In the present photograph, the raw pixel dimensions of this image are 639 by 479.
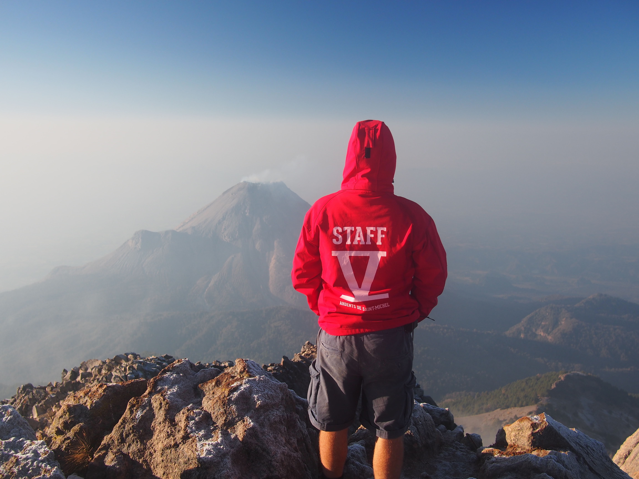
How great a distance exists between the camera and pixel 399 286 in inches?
153

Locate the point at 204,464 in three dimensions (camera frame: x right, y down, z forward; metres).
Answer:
(-1.26, 2.47, 3.58)

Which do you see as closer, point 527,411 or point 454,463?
point 454,463

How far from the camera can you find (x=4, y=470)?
3.38 m

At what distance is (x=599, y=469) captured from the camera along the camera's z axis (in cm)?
619

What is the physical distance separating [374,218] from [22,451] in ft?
15.5

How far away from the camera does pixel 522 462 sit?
17.9 ft

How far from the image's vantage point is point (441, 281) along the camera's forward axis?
4.08 metres

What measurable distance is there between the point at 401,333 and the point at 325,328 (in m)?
0.91

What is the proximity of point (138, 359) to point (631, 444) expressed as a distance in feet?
56.2

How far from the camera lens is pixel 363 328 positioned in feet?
12.4

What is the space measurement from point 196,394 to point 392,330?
3.10 m

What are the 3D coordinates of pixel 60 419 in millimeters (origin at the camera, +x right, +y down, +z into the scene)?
(-3734, 2594, 4703)

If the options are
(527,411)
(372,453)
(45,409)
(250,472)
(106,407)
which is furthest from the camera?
(527,411)

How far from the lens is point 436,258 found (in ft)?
12.9

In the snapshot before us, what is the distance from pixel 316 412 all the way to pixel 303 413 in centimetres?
182

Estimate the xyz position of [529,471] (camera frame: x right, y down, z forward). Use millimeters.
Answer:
(3423, 3778, 5328)

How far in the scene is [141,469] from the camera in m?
3.84

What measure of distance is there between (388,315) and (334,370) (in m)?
0.91

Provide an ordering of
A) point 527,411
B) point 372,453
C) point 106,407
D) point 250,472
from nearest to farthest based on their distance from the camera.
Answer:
1. point 250,472
2. point 106,407
3. point 372,453
4. point 527,411

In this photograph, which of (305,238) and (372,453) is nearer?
(305,238)

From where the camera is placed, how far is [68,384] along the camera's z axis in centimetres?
1149

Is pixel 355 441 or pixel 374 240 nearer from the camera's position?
pixel 374 240
